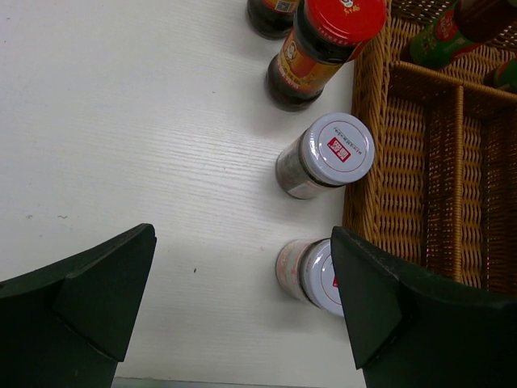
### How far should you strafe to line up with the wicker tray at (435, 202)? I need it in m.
right by 0.210

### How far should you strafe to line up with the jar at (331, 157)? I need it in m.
right by 0.069

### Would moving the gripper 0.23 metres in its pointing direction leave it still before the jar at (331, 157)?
no

